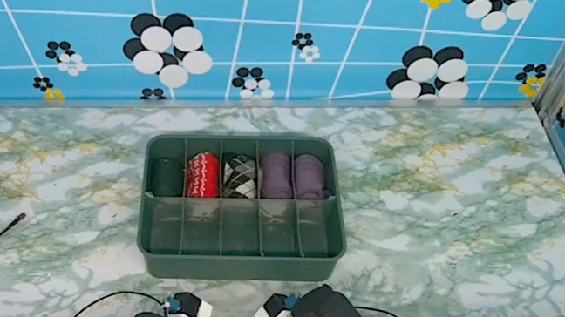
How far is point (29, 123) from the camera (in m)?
1.20
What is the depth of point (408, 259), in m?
1.01
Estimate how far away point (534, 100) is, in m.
1.25
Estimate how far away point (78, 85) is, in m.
1.22
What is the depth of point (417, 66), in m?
1.20
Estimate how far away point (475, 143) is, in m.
1.17
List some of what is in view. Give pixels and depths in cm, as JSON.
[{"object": "dark green rolled sock", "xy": [167, 174], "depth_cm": 105.0}, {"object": "black white argyle rolled sock", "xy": [239, 171], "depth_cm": 104.4}, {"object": "red rolled sock", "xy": [204, 169], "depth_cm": 104.8}, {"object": "dark purple rolled sock", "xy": [309, 169], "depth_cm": 104.6}]
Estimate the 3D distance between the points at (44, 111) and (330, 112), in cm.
54.2
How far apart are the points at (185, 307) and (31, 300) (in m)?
0.28
